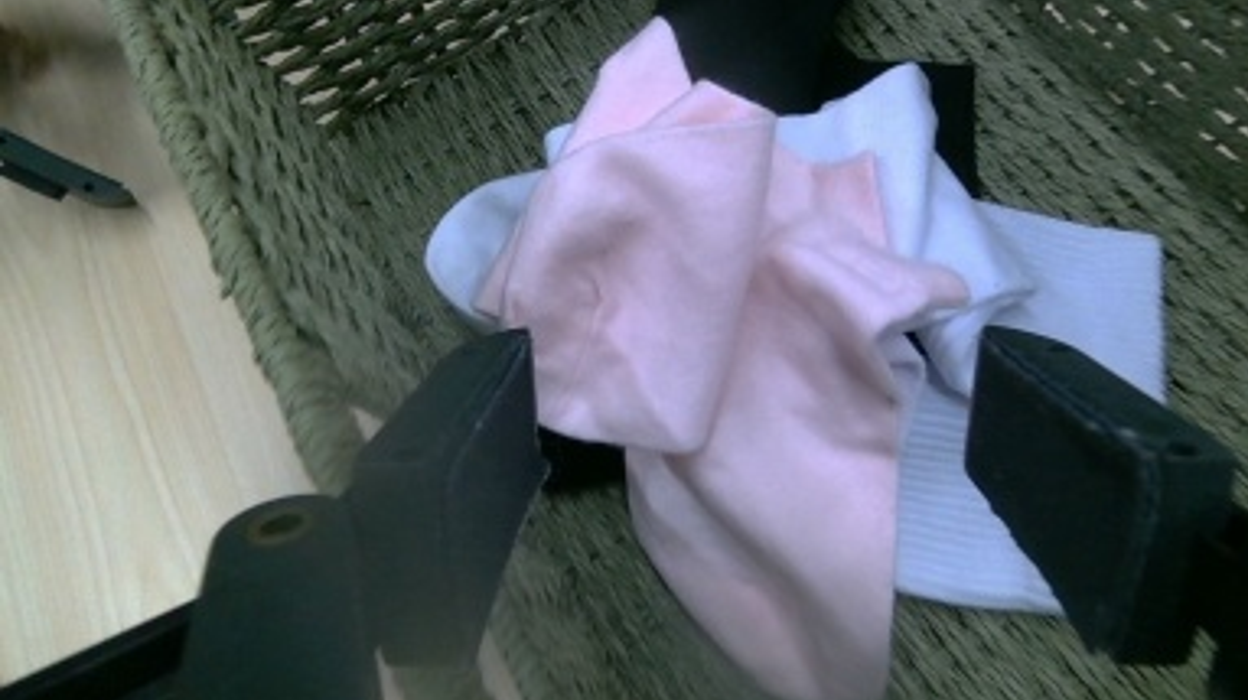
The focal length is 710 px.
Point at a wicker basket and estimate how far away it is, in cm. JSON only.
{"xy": [363, 70], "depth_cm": 25.0}
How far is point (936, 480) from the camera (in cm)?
20.3
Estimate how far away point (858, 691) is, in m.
0.181
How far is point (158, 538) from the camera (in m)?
0.232
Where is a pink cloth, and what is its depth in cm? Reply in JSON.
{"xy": [711, 291], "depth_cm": 17.1}
